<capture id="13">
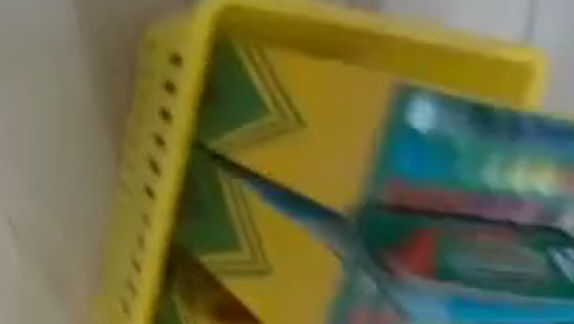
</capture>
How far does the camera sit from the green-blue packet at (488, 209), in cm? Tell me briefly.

Depth: 15.3 centimetres.

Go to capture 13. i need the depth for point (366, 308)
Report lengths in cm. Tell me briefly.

Around 13.4 centimetres.

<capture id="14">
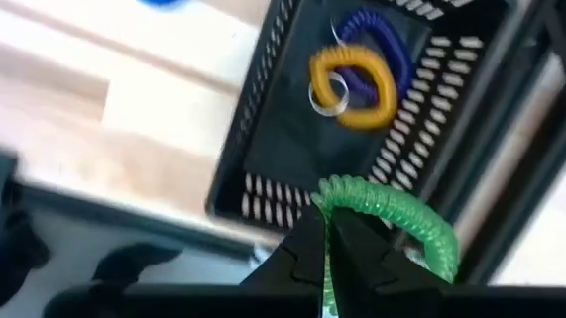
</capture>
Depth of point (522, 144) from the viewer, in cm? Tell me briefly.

Approximately 22.1 centimetres.

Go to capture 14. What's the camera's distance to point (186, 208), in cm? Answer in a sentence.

The camera is 22.2 centimetres from point (186, 208).

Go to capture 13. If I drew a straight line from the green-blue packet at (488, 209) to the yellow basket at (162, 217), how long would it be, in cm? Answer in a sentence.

I get 7.1 centimetres.

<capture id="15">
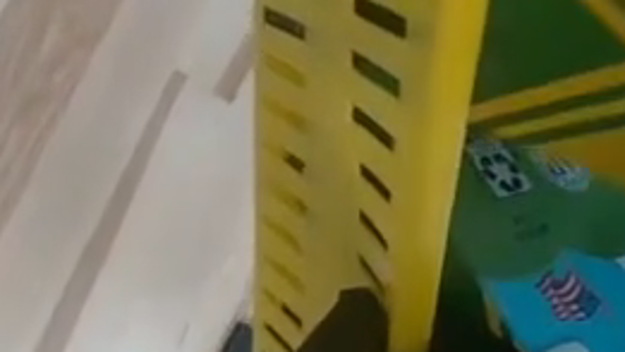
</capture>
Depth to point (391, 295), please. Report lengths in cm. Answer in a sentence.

That's 9.6 centimetres.

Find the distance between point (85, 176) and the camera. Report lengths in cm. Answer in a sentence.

I'd say 36.7 centimetres.

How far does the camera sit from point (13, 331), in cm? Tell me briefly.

36.3 centimetres from the camera.

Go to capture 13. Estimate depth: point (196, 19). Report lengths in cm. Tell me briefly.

About 15.3 centimetres from the camera.

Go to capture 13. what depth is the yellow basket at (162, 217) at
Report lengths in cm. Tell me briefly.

Maybe 16.1 centimetres.

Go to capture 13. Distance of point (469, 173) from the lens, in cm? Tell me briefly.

14.7 centimetres or so.

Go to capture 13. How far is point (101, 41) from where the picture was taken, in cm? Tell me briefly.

About 20.0 centimetres.

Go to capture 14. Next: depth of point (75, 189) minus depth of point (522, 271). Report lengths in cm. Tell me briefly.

Estimated -4.5 centimetres.

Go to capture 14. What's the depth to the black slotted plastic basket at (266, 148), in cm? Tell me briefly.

Around 21.0 centimetres.

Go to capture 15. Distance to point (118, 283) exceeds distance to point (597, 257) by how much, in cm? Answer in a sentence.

Depth difference is 26.7 centimetres.

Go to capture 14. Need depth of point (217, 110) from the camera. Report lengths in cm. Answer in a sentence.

I'd estimate 20.4 centimetres.

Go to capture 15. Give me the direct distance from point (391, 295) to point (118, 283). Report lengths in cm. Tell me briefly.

Around 32.6 centimetres, point to point.

